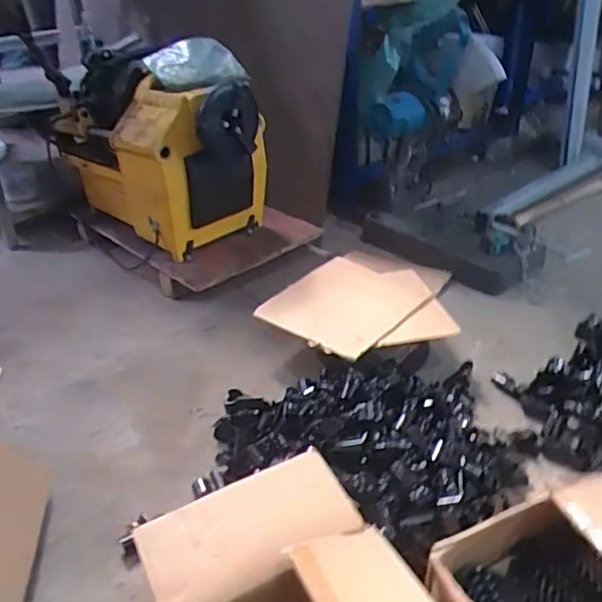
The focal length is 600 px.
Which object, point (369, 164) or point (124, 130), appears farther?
point (369, 164)

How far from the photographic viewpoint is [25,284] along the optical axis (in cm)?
151.6

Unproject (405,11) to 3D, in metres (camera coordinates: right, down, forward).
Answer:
(0.301, -0.831, 1.707)

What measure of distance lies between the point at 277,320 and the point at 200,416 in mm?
235

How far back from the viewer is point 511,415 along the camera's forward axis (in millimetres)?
1102

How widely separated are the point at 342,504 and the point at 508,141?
6.334ft

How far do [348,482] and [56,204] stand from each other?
48.69 inches

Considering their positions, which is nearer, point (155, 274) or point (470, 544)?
point (470, 544)

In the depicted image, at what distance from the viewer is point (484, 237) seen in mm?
1504

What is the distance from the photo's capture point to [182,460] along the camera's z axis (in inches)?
39.98

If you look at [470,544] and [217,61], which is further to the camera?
[217,61]

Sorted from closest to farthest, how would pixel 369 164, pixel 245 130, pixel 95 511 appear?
pixel 95 511 < pixel 245 130 < pixel 369 164

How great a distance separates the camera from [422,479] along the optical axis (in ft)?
2.96

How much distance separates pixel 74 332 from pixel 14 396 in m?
0.21

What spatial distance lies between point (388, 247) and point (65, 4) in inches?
52.33

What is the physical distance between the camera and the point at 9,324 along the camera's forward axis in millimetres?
1378

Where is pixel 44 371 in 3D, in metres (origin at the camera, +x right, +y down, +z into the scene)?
(-0.539, 0.147, 1.248)

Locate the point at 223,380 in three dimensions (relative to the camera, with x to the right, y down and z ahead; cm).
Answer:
(-15.8, 16.3, 120.9)

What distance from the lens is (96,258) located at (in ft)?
5.30

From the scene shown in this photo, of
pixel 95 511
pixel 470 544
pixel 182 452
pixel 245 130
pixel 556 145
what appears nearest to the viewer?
pixel 470 544

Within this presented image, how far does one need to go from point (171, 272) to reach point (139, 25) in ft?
3.52

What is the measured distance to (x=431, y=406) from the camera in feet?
3.42

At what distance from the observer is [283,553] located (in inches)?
26.66
